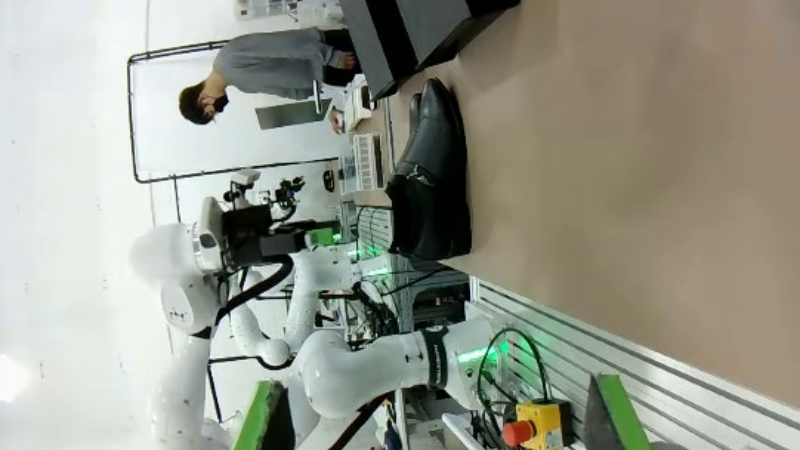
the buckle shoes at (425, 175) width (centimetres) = 10.8
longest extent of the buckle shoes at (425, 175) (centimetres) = 26.2
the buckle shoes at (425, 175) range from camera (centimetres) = 75.5
